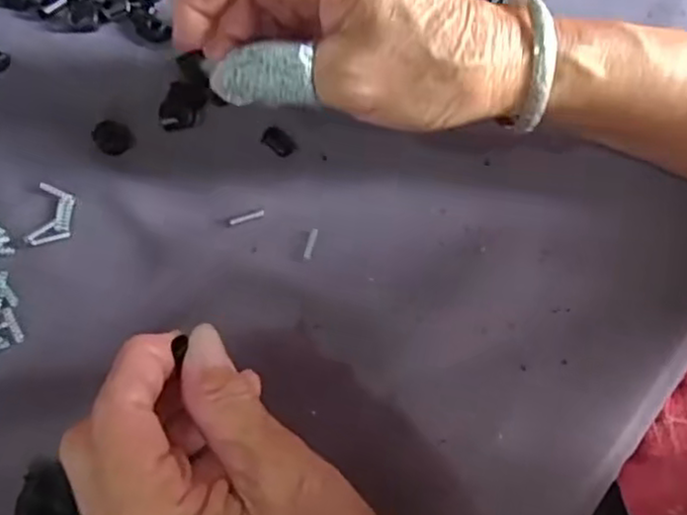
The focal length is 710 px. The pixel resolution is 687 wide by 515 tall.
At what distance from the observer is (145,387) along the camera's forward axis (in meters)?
0.219

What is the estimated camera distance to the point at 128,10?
36.6 cm

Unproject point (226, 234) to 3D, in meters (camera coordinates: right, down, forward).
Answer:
(-0.050, -0.010, 0.310)

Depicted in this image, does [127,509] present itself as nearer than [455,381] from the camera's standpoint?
Yes

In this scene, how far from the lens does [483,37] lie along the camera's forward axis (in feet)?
0.840

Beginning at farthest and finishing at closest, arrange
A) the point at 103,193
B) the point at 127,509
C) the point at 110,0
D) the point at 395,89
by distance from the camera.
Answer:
the point at 110,0 > the point at 103,193 > the point at 395,89 > the point at 127,509

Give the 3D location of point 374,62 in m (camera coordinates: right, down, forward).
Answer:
(0.011, -0.070, 0.256)

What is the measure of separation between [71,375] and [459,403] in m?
0.151

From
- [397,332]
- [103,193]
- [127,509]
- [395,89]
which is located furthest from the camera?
[103,193]

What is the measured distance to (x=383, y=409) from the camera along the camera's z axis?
0.905 feet

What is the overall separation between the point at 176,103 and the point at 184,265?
8.4 centimetres

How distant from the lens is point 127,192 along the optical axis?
318 mm

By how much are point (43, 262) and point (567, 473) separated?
229mm

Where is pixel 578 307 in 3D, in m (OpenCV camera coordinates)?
(0.098, 0.021, 0.293)

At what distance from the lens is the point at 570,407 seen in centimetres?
28.0

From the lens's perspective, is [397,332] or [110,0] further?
[110,0]

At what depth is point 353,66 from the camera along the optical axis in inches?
10.11

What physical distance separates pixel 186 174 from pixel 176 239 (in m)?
0.034

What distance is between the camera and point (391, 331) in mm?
286

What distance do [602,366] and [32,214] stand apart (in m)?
0.249

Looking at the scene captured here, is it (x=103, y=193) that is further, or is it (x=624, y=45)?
(x=103, y=193)

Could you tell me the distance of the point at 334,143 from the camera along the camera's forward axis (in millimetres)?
332

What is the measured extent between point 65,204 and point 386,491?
182 millimetres
